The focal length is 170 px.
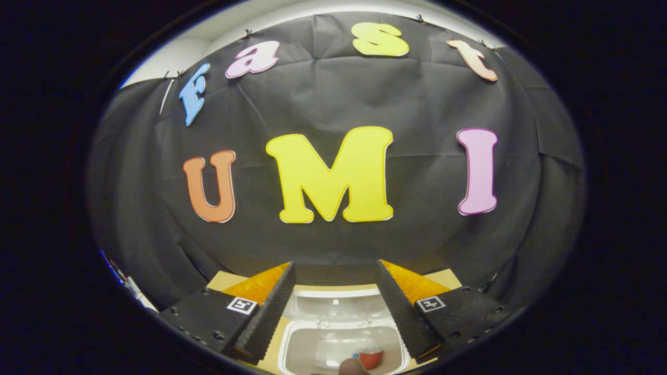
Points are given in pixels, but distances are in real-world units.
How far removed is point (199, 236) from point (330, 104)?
0.810 metres

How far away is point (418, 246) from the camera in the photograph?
18.53 inches

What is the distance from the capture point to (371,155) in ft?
1.383

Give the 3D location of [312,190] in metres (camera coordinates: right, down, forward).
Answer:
(-0.060, -0.011, 0.465)

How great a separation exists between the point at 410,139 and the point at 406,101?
130 millimetres

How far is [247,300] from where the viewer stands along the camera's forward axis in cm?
6.6

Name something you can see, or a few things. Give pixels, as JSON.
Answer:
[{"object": "bin", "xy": [344, 338]}]

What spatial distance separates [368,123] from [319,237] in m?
0.405

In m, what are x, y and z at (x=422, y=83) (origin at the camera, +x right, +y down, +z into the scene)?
(0.264, -0.373, 0.331)

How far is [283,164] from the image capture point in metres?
0.455

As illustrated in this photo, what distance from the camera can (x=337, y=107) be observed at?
39.8 cm

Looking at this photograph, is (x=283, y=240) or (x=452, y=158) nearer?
(x=452, y=158)

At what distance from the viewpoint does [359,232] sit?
1.585ft

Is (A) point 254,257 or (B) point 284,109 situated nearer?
(B) point 284,109

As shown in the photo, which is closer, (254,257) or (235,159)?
(235,159)

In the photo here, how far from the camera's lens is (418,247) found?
1.546ft

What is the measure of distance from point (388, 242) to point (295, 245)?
11.81 inches

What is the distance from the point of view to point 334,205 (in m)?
0.469
